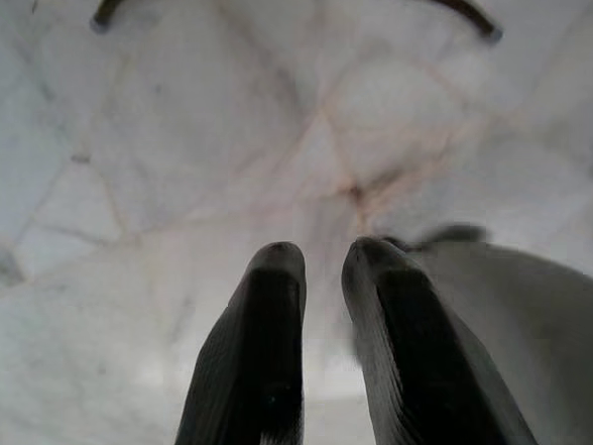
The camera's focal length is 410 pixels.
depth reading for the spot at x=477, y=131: 608 millimeters
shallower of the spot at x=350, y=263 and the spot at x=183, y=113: the spot at x=350, y=263
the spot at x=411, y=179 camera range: 615 millimeters
